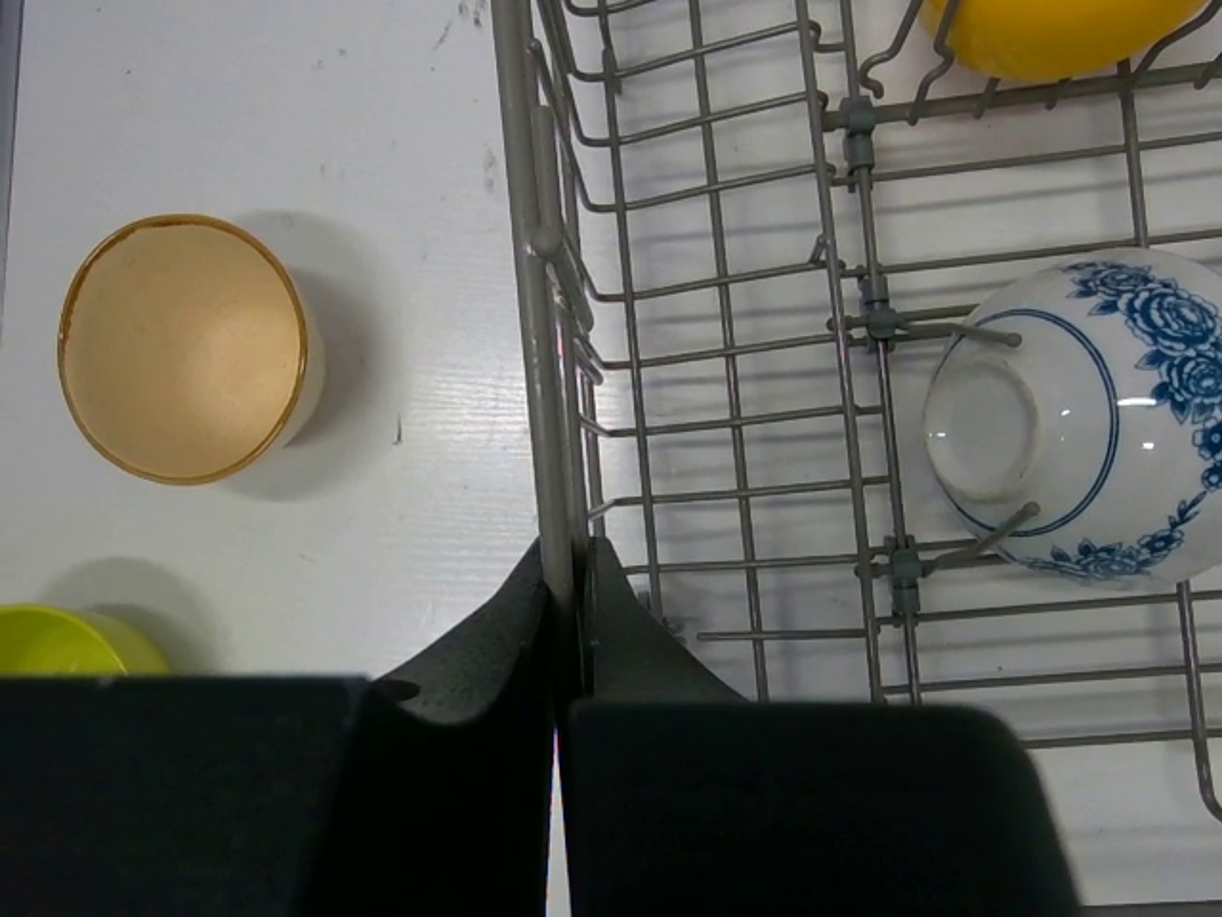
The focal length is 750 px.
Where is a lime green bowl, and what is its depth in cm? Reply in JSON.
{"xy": [44, 640], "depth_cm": 35.6}
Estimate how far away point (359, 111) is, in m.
0.368
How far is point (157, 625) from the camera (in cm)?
37.1
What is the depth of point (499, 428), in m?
0.356
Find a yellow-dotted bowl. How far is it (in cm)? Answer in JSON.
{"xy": [1012, 39], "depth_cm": 25.9}
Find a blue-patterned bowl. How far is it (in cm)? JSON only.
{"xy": [1093, 421], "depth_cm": 22.1}
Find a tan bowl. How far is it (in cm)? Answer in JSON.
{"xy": [188, 333], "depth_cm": 35.4}
